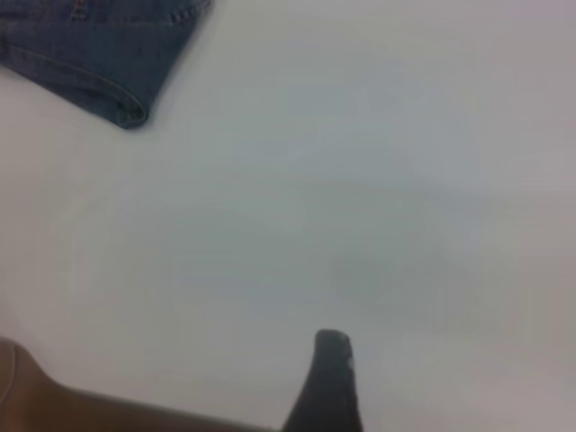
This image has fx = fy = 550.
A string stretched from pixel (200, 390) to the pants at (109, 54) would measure 328 millimeters.
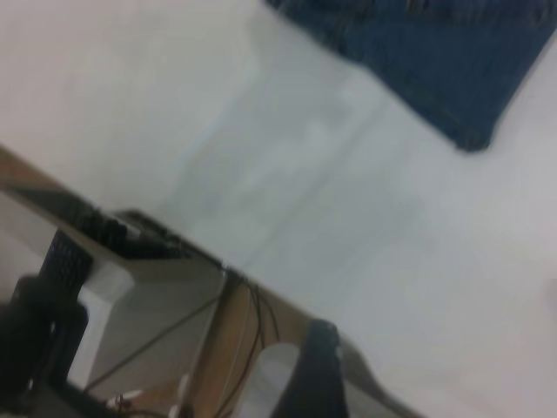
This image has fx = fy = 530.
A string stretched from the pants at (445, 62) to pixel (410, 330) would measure 235 millimeters.
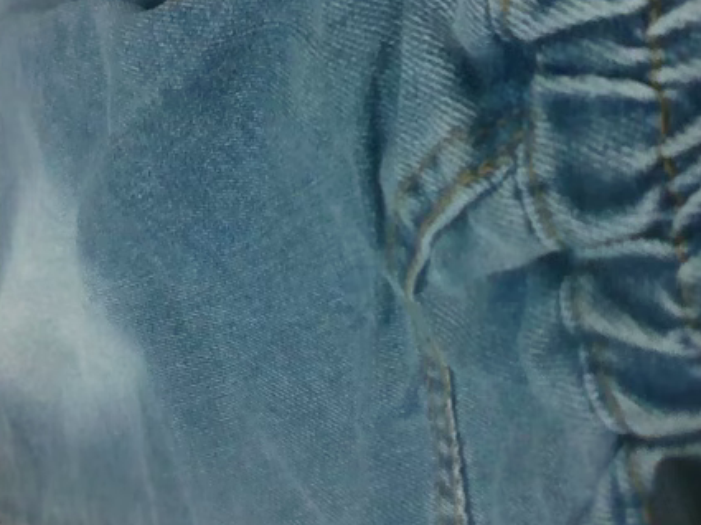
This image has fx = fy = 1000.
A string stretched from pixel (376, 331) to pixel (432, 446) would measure 29 millimeters.
